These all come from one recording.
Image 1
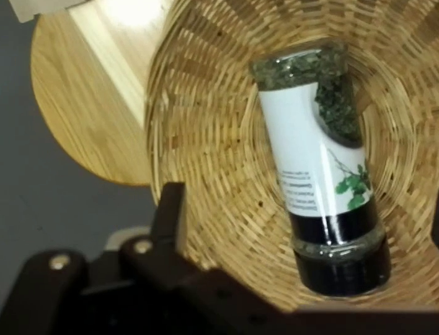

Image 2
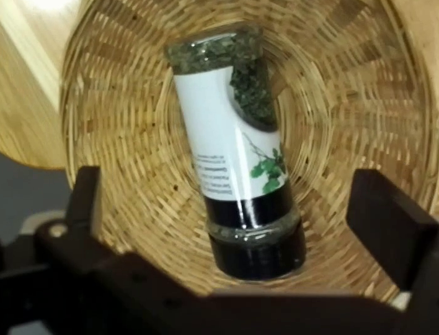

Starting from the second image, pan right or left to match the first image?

left

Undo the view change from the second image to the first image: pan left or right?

right

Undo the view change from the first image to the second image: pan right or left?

left

